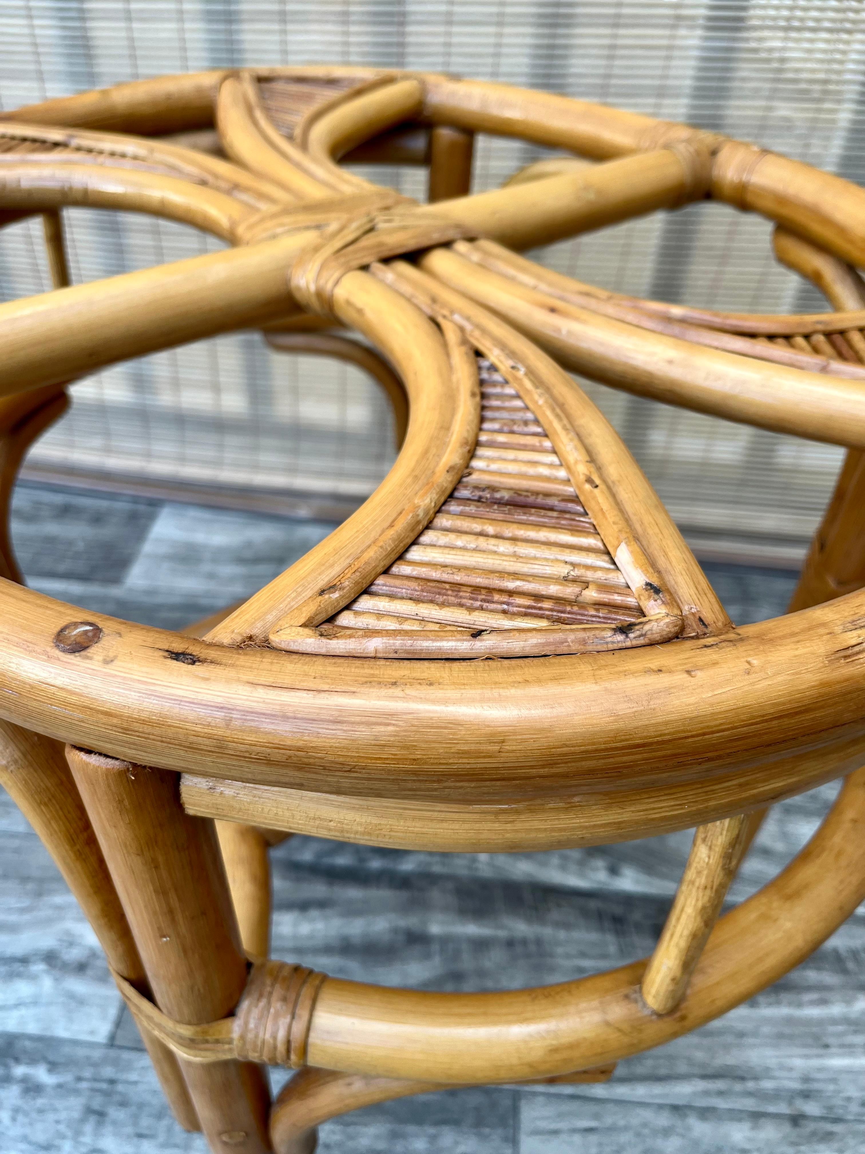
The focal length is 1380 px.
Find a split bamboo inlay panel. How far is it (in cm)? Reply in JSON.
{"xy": [501, 541], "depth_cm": 54.7}
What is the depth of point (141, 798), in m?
0.522
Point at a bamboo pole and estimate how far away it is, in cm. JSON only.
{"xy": [696, 907], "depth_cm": 58.0}
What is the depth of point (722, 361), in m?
0.655
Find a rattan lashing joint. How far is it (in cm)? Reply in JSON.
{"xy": [250, 1023], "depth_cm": 62.6}
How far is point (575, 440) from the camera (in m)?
0.586
